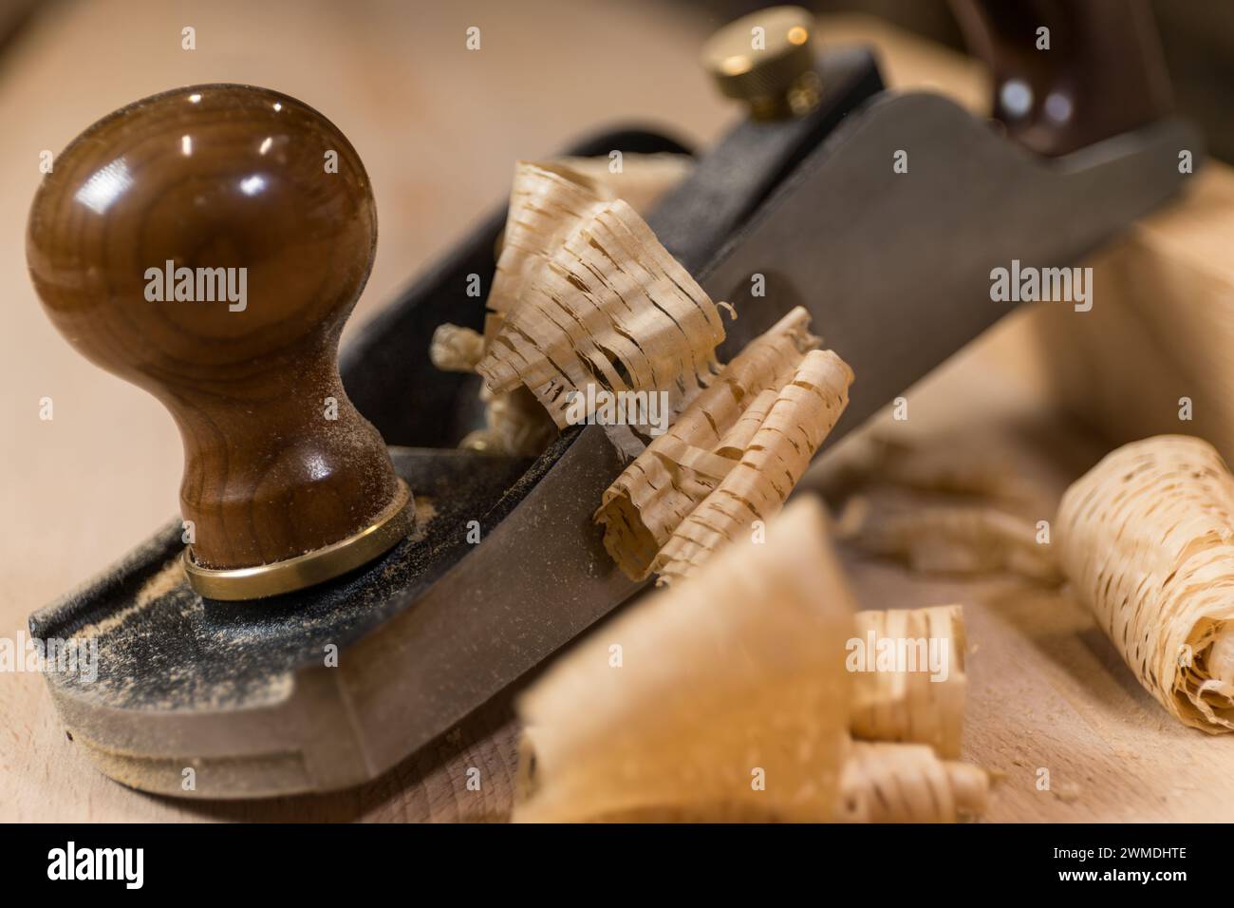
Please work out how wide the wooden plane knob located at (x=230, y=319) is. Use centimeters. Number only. 3.8
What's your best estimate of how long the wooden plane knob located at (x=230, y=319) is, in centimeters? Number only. 6.7
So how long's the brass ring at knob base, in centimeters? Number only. 3.3
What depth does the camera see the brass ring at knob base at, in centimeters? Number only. 26.2
